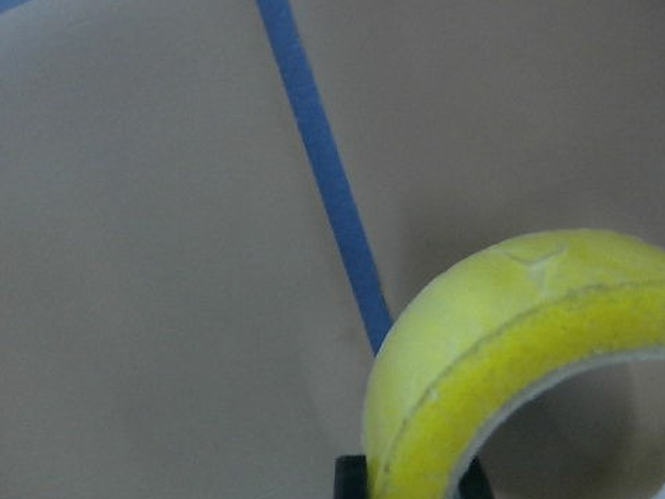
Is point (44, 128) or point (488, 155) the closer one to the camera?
point (488, 155)

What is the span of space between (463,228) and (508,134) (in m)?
0.033

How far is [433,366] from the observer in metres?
0.132

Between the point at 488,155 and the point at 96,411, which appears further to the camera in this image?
the point at 96,411

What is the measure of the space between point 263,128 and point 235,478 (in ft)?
0.395

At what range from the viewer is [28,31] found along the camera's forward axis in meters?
0.224

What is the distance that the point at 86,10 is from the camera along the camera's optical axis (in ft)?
0.725

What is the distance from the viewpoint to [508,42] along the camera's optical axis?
202 millimetres

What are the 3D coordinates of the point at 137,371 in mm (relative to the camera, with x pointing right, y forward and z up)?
(-68, 228, -43)

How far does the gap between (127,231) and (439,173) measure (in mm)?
107

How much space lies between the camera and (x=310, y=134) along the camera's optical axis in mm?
214

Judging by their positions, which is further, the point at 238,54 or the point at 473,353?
the point at 238,54

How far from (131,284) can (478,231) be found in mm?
118

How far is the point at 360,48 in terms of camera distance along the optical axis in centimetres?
20.9

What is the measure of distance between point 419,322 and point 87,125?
0.138 metres

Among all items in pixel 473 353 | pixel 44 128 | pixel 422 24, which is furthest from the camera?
pixel 44 128

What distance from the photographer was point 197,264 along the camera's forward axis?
222mm

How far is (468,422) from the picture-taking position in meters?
0.127

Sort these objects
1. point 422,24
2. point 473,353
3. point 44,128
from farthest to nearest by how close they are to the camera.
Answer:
point 44,128 > point 422,24 > point 473,353

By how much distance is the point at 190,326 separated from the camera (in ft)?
0.736

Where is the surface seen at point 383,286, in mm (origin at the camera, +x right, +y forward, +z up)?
(17, 214, -12)

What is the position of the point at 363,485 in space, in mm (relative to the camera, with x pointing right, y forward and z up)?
(7, 142, -52)
